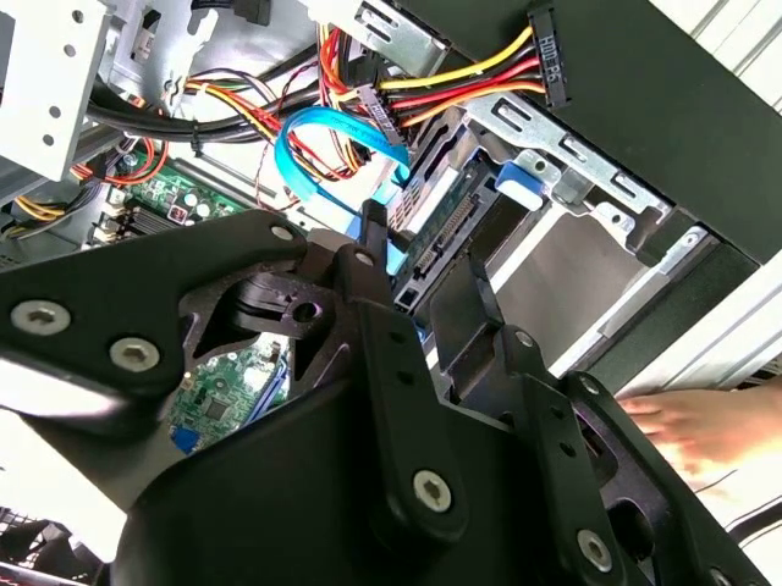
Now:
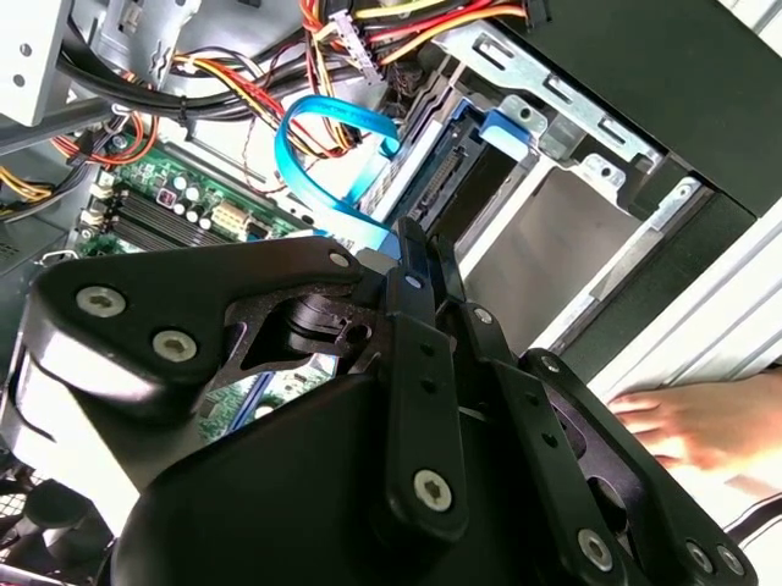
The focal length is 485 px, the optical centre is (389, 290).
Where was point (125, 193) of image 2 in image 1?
[136, 209]
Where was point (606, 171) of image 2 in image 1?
[616, 218]
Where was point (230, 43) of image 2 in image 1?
[238, 61]
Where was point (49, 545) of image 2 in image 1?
[74, 548]
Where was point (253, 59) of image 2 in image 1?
[261, 77]
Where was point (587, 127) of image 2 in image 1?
[599, 183]
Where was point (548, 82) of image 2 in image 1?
[563, 142]
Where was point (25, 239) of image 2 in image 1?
[37, 254]
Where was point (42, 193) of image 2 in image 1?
[55, 214]
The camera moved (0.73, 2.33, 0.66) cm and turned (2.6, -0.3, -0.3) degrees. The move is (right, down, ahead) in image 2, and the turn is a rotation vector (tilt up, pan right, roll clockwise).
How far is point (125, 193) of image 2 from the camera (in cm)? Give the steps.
Same point in image 1: (136, 209)
Lens distortion: small
With the camera's turn undone = (136, 209) rotated by (-2.6, 0.3, 0.3) degrees = (141, 230)
Disparity in y = 230 - 193 = 37 px
Pixels from centre = 230 - 290 = -60 px
Depth = (focal length × move down - pixels from centre × move ahead) / disparity = (485 × 2.33 - (-60) × 0.66) / 37 = (1130.05 - (-39.6)) / 37 = 1169.65 / 37 = 31.6 cm
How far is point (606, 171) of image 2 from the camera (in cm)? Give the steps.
Same point in image 1: (616, 218)
Lens distortion: small
With the camera's turn undone = (616, 218) rotated by (-2.6, 0.3, 0.3) degrees = (618, 241)
Disparity in y = 241 - 171 = 70 px
Pixels from centre = 241 - 290 = -49 px
Depth = (focal length × move down - pixels from centre × move ahead) / disparity = (485 × 2.33 - (-49) × 0.66) / 70 = (1130.05 - (-32.34)) / 70 = 1162.39 / 70 = 16.6 cm
